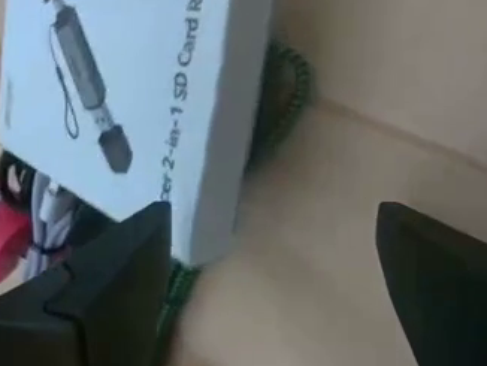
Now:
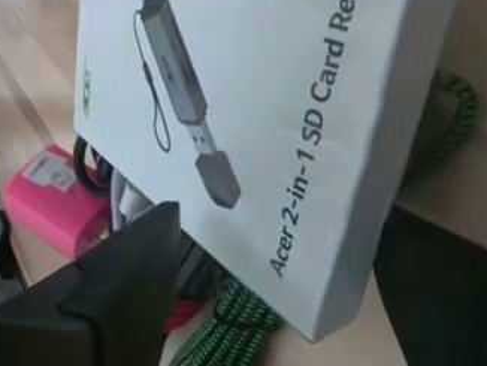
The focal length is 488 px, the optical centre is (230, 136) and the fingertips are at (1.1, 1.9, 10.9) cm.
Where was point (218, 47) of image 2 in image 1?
[113, 40]
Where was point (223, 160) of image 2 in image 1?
[119, 132]
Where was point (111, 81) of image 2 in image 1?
[31, 90]
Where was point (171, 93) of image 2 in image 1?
[78, 85]
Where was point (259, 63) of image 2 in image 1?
[141, 47]
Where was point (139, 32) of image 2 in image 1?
[53, 41]
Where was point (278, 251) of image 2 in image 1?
[161, 195]
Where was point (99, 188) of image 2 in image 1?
[21, 205]
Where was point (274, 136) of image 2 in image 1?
[153, 101]
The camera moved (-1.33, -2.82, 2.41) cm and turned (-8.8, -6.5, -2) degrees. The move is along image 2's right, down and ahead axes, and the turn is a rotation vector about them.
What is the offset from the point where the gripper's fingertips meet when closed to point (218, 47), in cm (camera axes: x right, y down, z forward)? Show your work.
In image 1: (113, 40)
Lens distortion: small
With the camera's turn undone = (113, 40) rotated by (8.8, 6.5, 2) degrees = (171, -41)
Parallax in y = -41 - 47 = -88 px
Pixels from centre = -41 - 136 = -177 px
Depth = (focal length × move down - pixels from centre × move ahead) / parallax = (488 × (-2.82) - (-177) × 2.41) / (-88) = (-1376.16 - (-426.57)) / (-88) = -949.59 / (-88) = 10.8 cm
Right of the camera = (x - centre x) × depth / focal length = (218 - 230) × 10.8 / 488 = -0.3 cm
Down from the camera = (y - centre y) × depth / focal length = (47 - 136) × 10.8 / 488 = -2.0 cm
From the fingertips = (right, down, depth) - fingertips = (-0.3, -2.0, 10.8) - (1.1, 1.9, 10.9) = (-1.4, -3.9, -0.1) cm
Between the fingers? no
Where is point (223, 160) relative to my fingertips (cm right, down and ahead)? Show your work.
In image 1: (119, 132)
Lens distortion: small
With the camera's turn undone = (119, 132) rotated by (8.8, 6.5, 2) degrees = (177, 54)
Parallax in y = 54 - 160 = -106 px
Pixels from centre = 54 - 136 = -82 px
Depth = (focal length × move down - pixels from centre × move ahead) / parallax = (488 × (-2.82) - (-82) × 2.41) / (-106) = (-1376.16 - (-197.62)) / (-106) = -1178.54 / (-106) = 11.1 cm
Right of the camera = (x - centre x) × depth / focal length = (223 - 230) × 11.1 / 488 = -0.2 cm
Down from the camera = (y - centre y) × depth / focal length = (160 - 136) × 11.1 / 488 = 0.5 cm
From the fingertips = (right, down, depth) - fingertips = (-0.2, 0.5, 11.1) - (1.1, 1.9, 10.9) = (-1.3, -1.4, 0.2) cm
Between the fingers? maybe
